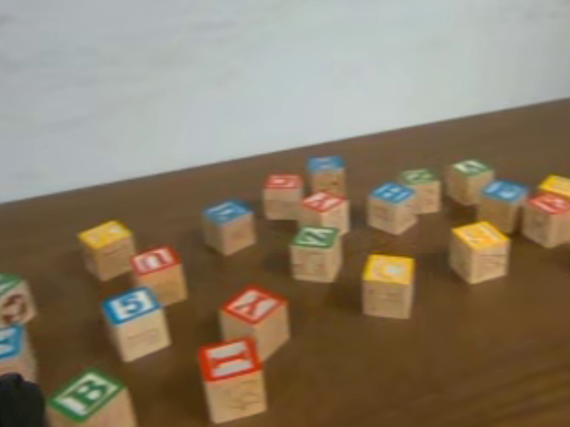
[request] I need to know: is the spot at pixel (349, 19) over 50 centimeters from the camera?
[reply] yes
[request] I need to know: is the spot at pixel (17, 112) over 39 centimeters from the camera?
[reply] yes
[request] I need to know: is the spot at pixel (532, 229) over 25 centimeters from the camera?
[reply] yes
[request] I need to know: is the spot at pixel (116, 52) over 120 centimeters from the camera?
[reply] no
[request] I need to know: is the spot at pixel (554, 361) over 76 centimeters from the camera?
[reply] no
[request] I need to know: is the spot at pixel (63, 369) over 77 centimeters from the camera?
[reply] no
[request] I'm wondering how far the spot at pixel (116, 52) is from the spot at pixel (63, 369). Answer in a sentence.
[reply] They're about 31.0 centimeters apart.
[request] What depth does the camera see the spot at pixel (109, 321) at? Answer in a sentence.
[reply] The spot at pixel (109, 321) sits about 38.0 centimeters away.
